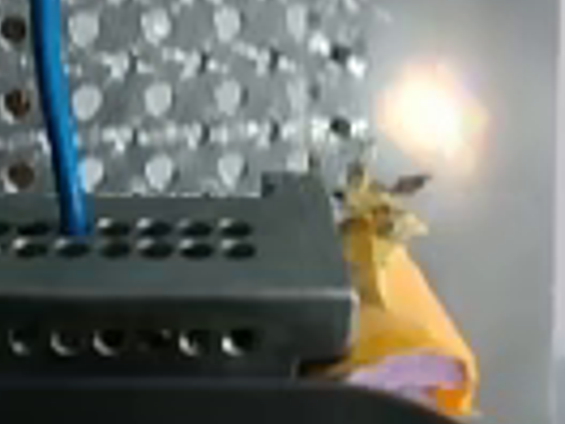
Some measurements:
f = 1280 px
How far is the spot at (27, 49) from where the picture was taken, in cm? approximately 34.3 centimetres
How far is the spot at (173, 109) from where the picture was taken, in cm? approximately 35.4 centimetres
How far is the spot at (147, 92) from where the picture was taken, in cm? approximately 35.3 centimetres
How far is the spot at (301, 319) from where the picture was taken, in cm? approximately 11.8 centimetres
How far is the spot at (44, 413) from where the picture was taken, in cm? approximately 8.4 centimetres
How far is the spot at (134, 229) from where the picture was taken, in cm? approximately 12.5 centimetres
